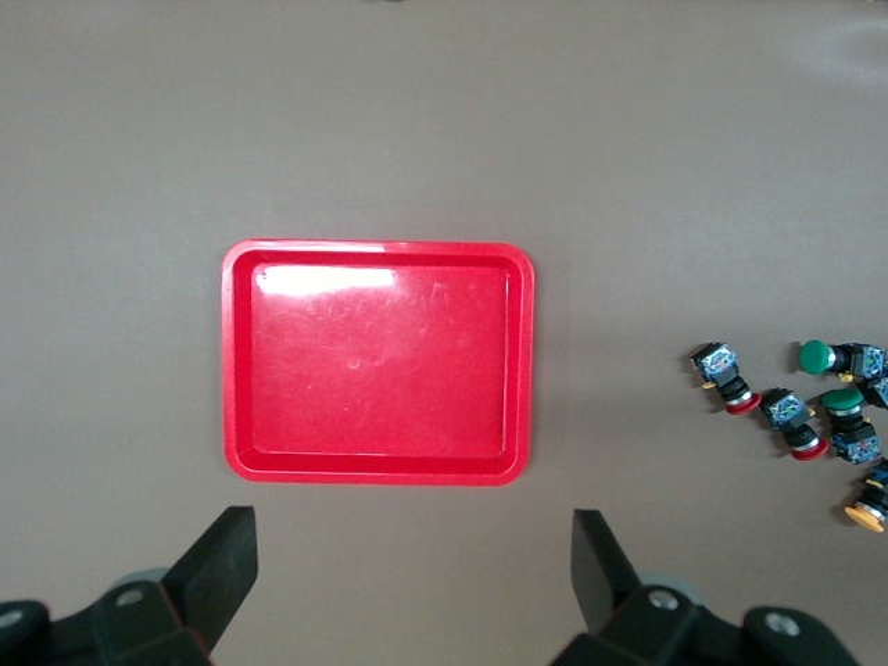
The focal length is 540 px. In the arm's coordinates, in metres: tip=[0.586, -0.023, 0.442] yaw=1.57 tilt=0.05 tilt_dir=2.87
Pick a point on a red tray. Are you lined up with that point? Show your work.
Red tray: pixel (378, 357)
Spot straight below the gripper: (434, 379)
Gap right in the image ≈ -0.063 m
Gap up in the image ≈ 0.027 m
Image right, in the arm's axes = (cos(yaw), sin(yaw)) = (cos(1.57), sin(1.57)) = (0.001, 1.000)
Image up, in the arm's axes = (-sin(yaw), cos(yaw)) = (-1.000, 0.001)
Move = gap right * image right + gap up * image up = -0.063 * (0.001, 1.000) + 0.027 * (-1.000, 0.001) = (-0.027, -0.063) m
New position = tip + move = (0.586, -0.023) + (-0.027, -0.063) = (0.559, -0.086) m
Distance to move = sqrt((-0.027)^2 + (-0.063)^2) = 0.069 m
Lined up (within 0.02 m)? 0.069 >= 0.02, so no
